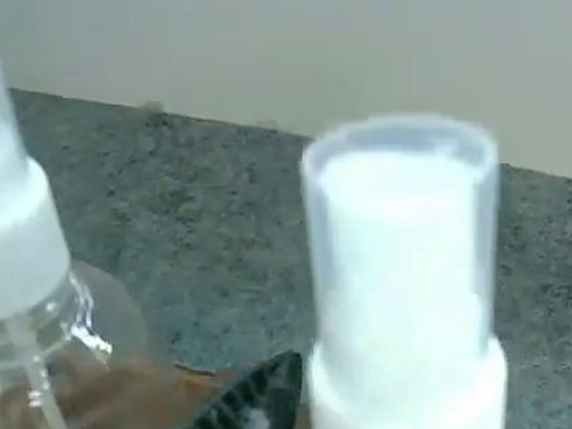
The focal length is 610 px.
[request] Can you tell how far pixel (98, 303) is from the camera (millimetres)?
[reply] Its depth is about 120 mm.
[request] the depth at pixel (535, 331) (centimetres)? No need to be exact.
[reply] The camera is 21 cm from pixel (535, 331).
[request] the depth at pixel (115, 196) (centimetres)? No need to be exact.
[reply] Estimated at 29 cm.
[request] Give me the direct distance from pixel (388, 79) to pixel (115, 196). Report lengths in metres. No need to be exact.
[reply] ~0.13 m
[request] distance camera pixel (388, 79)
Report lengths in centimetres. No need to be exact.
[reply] The camera is 28 cm from pixel (388, 79).
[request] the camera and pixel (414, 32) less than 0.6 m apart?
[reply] yes
